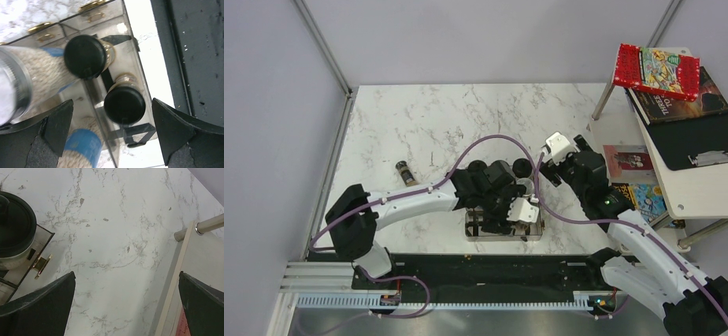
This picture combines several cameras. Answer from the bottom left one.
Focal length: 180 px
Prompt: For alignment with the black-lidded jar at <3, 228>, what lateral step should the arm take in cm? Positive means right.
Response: -11.4

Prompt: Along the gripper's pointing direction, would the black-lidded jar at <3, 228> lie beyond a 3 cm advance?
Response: yes

